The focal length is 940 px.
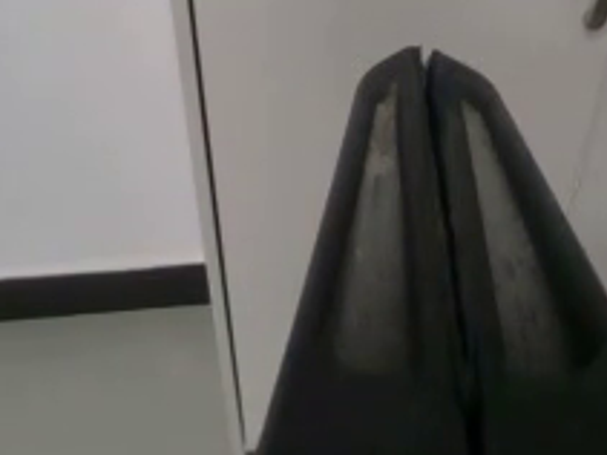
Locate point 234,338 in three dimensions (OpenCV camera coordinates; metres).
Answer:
(-0.051, 0.082, 0.733)

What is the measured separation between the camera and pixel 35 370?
3.713ft

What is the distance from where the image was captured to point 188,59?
0.515 m

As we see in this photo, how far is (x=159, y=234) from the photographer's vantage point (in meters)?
1.096

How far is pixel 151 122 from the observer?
3.166ft

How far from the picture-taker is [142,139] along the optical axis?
982 mm

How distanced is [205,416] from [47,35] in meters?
0.465

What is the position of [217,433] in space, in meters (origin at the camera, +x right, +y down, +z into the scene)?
(-0.094, 0.225, 1.081)

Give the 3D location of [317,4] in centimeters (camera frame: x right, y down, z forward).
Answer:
(0.8, -12.2, 50.7)

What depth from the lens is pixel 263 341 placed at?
74.7 cm

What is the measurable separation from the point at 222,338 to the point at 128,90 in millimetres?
314

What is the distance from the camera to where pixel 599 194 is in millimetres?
671

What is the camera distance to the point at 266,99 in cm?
55.5

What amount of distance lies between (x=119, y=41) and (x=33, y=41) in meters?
0.078

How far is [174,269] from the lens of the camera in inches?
44.69

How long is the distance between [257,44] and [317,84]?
49 millimetres
